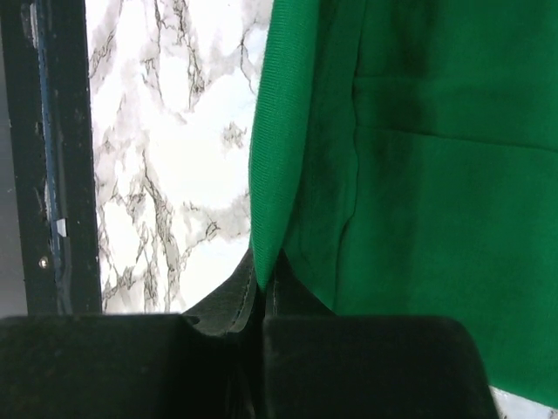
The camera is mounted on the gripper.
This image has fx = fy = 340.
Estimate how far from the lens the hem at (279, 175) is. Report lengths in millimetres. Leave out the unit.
104
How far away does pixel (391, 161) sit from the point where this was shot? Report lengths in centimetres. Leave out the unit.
15.3
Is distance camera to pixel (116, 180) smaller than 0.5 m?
yes
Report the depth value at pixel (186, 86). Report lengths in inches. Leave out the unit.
8.5
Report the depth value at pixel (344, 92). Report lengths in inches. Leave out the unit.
6.1
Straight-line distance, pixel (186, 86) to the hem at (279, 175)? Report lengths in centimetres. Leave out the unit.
14.5
